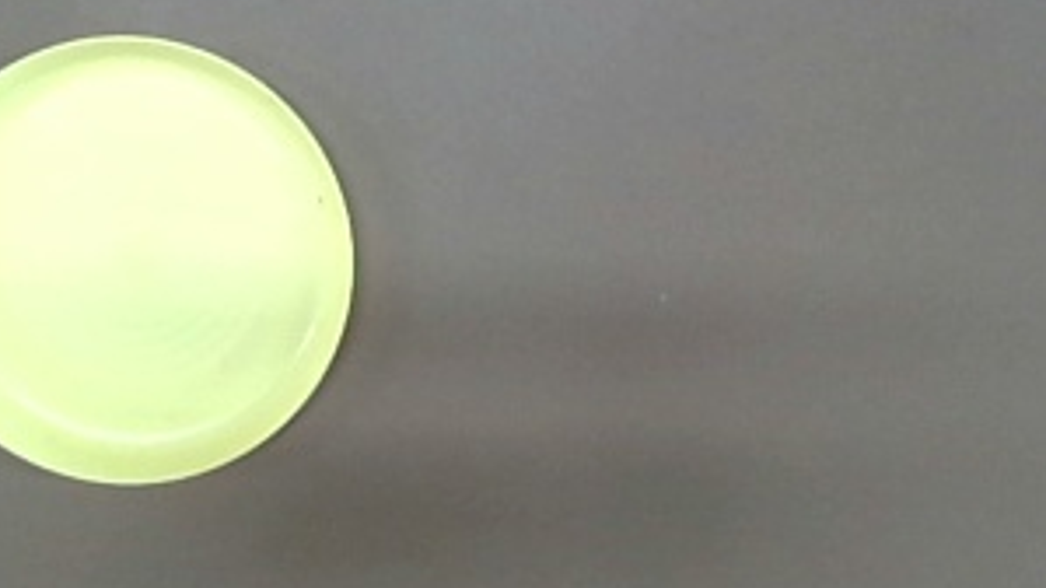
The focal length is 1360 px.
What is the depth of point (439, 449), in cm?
57.8
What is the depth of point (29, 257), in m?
0.57
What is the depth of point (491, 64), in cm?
56.6
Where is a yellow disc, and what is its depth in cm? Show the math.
Position in the image: (127, 260)
Edges: (125, 36), (125, 481)
Apparent size = 481 − 36 = 445 px
True size ≈ 18.5 cm
Depth = focal length × true size ÷ apparent size = 1360 × 18.5 ÷ 445 = 56.5 cm
